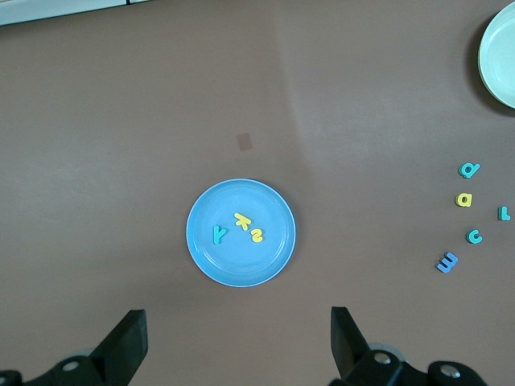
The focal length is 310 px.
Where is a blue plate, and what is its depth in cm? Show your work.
Position in the image: (241, 265)
Edges: (186, 232), (295, 232)
Apparent size = 295 - 186 = 109 px
Physical size ≈ 19.9 cm
Distance = focal length * physical size / apparent size = 310 * 19.9 / 109 = 56.6 cm
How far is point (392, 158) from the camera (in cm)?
57.4
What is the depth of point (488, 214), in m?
0.57
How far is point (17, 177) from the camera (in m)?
0.59
